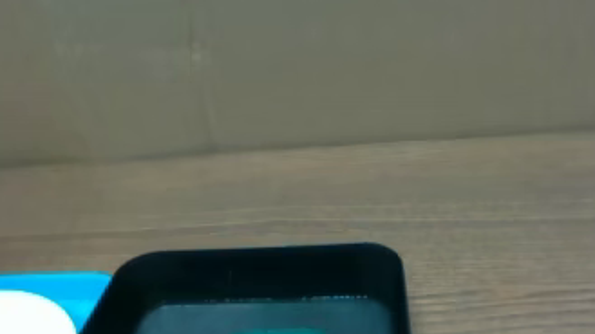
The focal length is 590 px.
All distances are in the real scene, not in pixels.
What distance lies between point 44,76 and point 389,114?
37.0 centimetres

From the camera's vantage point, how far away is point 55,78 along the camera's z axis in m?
0.622

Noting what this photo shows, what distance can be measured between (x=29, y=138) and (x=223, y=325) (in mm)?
404

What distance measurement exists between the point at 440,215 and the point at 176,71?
304 mm

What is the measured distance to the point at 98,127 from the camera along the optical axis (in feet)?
2.119

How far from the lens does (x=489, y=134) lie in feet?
2.007

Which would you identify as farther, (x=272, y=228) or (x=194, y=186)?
(x=194, y=186)

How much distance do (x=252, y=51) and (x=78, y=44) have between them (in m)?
0.181

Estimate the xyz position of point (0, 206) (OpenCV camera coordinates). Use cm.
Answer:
(-30.5, 4.1, 59.0)

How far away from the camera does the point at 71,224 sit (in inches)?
21.15

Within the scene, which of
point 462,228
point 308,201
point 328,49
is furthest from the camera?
point 328,49

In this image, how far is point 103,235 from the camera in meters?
0.513

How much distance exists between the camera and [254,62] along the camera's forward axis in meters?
0.594

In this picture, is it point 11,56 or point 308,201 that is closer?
point 308,201

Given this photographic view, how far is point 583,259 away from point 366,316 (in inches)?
6.38

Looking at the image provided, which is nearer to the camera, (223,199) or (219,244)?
(219,244)

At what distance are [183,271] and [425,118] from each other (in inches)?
12.58

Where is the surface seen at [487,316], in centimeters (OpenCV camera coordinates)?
(11.9, 9.4, 37.1)

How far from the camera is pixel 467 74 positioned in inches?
22.95

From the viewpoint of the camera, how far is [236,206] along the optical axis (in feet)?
1.759

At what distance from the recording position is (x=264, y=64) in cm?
59.4

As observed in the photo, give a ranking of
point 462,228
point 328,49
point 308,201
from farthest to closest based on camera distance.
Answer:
1. point 328,49
2. point 308,201
3. point 462,228

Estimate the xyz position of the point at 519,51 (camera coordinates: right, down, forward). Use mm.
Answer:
(212, -110, 568)
